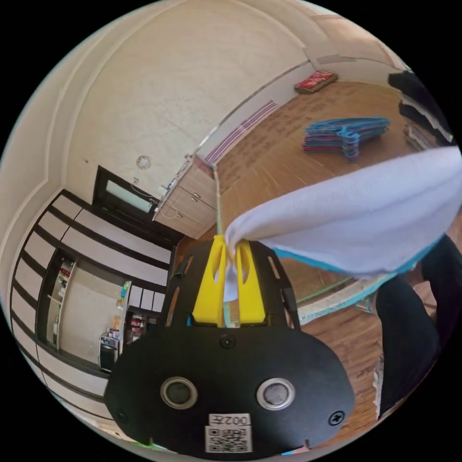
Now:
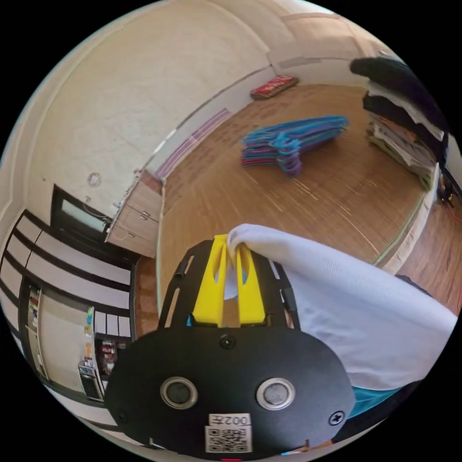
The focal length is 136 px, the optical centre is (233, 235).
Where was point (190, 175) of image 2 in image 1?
[247, 160]
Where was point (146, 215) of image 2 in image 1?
[197, 197]
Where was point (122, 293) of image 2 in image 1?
[161, 271]
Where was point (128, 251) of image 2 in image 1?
[171, 233]
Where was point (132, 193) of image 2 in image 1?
[184, 175]
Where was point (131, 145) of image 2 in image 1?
[182, 131]
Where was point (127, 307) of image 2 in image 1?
[164, 284]
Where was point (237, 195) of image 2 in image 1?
[305, 174]
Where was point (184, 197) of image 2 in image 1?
[244, 178]
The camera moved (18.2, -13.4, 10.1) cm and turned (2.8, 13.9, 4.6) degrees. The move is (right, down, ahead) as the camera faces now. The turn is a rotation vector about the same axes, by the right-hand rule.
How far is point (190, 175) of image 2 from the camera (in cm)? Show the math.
Match in image 1: (247, 160)
Lens distortion: too large to triangulate
Depth by eye ~ 120.9 cm
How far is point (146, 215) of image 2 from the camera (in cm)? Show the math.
Match in image 1: (197, 197)
Lens distortion: too large to triangulate
Depth by eye ~ 170.7 cm
